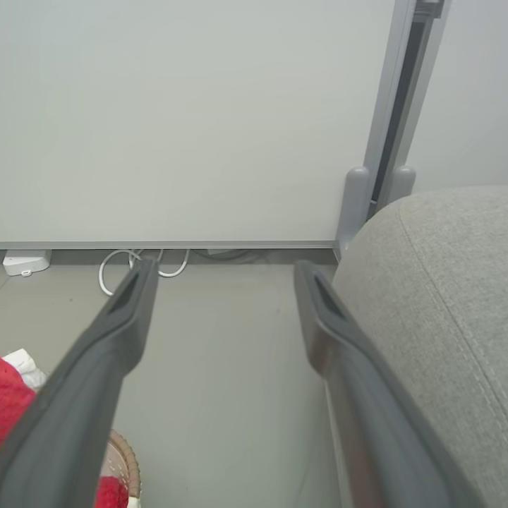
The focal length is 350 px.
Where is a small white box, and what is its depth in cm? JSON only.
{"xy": [25, 262], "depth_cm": 77.7}
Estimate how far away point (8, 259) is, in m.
0.78
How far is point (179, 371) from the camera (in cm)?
57.3
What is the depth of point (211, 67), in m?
0.52
